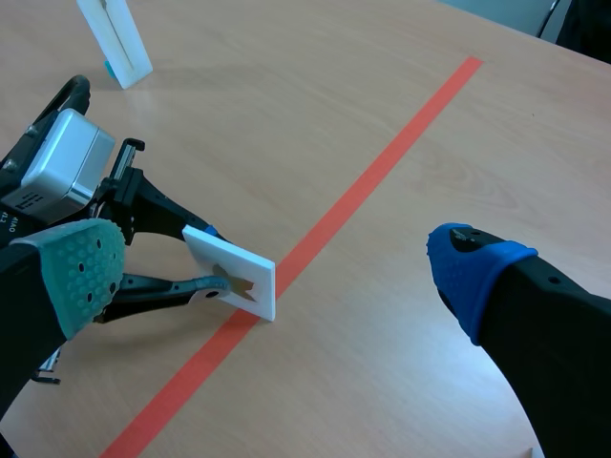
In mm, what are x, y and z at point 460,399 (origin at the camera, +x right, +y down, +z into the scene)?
(111, 128, 274)

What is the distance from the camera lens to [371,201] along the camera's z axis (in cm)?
36.3

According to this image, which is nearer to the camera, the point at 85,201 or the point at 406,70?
the point at 85,201

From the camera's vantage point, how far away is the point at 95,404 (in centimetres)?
27.2

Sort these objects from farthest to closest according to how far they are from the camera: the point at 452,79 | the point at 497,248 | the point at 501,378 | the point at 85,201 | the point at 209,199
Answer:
the point at 452,79 → the point at 209,199 → the point at 501,378 → the point at 85,201 → the point at 497,248

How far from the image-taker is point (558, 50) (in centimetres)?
48.3

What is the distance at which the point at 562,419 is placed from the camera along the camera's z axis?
67 mm

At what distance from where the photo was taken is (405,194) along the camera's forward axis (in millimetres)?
368

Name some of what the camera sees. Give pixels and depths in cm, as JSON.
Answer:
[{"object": "brown leaf", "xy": [236, 281], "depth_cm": 26.8}]

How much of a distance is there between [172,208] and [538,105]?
42.2cm

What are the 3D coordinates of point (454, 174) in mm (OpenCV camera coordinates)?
(147, -54, 380)

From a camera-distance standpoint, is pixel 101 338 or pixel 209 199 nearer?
pixel 101 338

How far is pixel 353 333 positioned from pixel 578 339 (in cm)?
24.6

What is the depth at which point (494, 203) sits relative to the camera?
0.362 metres

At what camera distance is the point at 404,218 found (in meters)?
0.354

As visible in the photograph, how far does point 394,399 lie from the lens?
0.902 feet

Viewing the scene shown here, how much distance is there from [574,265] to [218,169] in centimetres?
34.7

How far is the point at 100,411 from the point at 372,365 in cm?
20.4
